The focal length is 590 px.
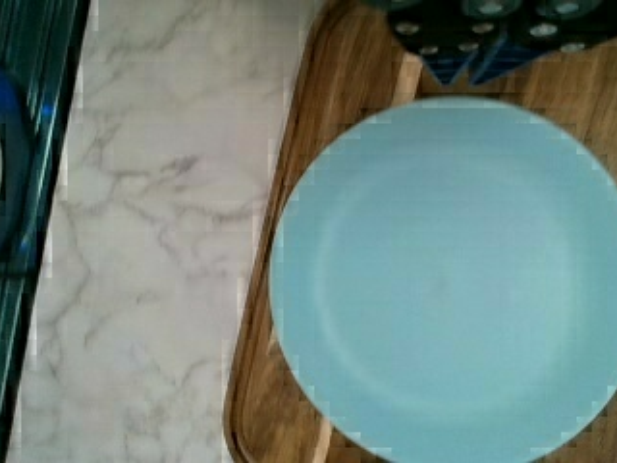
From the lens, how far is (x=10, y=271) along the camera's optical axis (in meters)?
0.56

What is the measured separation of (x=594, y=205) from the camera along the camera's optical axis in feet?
1.23

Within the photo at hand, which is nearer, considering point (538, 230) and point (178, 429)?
point (538, 230)

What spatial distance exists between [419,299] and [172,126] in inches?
9.82

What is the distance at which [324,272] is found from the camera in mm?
441

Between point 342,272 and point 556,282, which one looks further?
point 342,272

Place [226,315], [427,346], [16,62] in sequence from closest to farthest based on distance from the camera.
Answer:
[427,346]
[226,315]
[16,62]

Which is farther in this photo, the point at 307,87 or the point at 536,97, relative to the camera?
the point at 307,87

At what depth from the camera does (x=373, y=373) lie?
1.431 feet

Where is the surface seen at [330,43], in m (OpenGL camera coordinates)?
(0.017, 0.141, -0.444)

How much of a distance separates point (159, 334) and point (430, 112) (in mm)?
289

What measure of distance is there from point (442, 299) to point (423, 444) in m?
0.10

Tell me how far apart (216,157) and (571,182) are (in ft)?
0.90

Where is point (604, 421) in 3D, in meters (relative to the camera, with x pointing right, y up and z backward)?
(0.202, -0.130, -0.396)

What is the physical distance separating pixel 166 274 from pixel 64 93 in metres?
0.19

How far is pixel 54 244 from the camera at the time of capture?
0.54 metres

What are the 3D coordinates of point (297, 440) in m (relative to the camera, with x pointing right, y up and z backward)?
(-0.008, -0.163, -0.466)

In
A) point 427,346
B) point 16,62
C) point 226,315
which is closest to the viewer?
point 427,346

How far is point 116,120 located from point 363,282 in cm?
25.7

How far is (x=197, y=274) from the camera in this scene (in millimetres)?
499

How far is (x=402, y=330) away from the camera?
0.43m

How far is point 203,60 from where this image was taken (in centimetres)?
49.4

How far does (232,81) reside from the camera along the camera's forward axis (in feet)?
1.60
